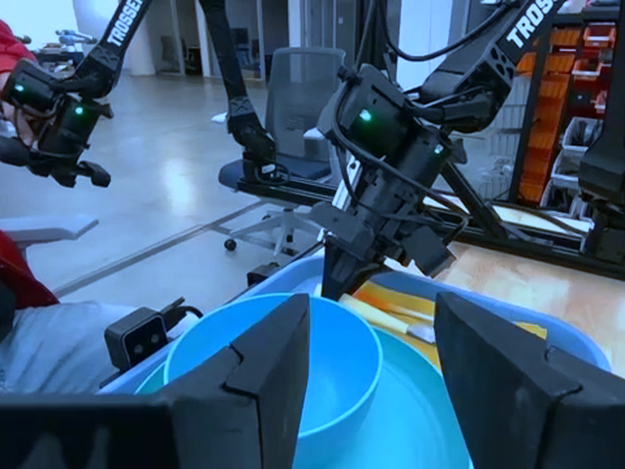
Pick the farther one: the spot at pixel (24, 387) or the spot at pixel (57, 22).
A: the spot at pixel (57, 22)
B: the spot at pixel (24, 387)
A
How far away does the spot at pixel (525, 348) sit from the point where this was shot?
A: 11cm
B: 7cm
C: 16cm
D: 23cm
B
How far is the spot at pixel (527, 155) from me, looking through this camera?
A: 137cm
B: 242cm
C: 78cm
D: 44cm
B
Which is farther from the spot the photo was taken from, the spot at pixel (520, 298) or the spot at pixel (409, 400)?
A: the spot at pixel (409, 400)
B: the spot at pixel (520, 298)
B
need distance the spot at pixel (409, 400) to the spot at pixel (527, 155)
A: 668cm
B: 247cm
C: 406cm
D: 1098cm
B
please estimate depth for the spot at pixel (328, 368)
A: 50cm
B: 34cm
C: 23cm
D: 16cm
B
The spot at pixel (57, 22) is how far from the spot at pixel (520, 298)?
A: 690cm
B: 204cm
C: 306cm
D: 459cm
A
